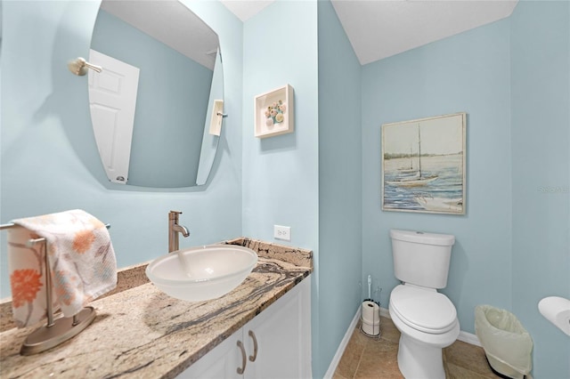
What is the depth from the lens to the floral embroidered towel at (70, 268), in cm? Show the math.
Edge pixels: (66, 210), (66, 316)
Physical span parallel to the image plane ≈ 29.3 cm
Apparent span = 316 - 210 = 106 px
Focal length ≈ 210 px
Distance = focal length * physical span / apparent span = 210 * 29.3 / 106 = 58.0 cm
